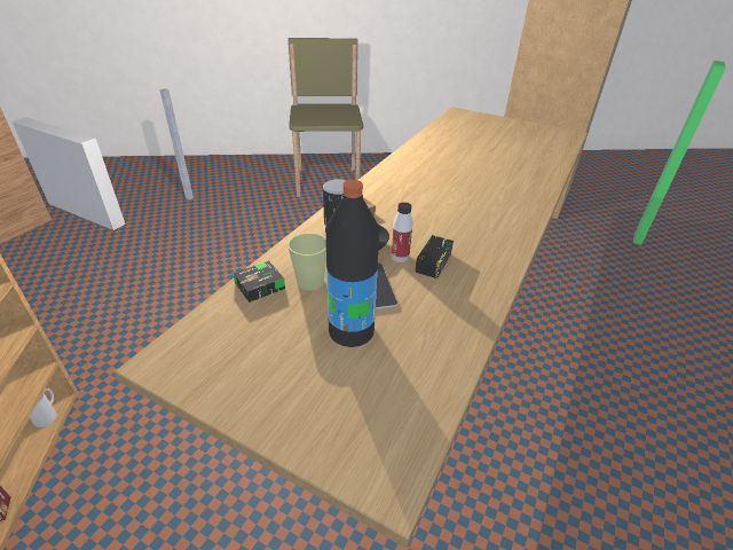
the depth at the cup @ (x=308, y=264)?
(a) 92.5 cm (b) 172.6 cm (c) 601.6 cm (d) 322.3 cm

a

Is the camera more than 300 cm away from pixel (x=727, y=548)?
(a) Yes (b) No

b

ok so the box @ (x=259, y=281) and pixel (x=597, y=72), which one is further away from the camera in this shot
(a) pixel (x=597, y=72) (b) the box @ (x=259, y=281)

a

Could you tell me how far apart pixel (x=247, y=356) and pixel (x=540, y=190) really are?
(a) 191.5 cm (b) 99.8 cm

b

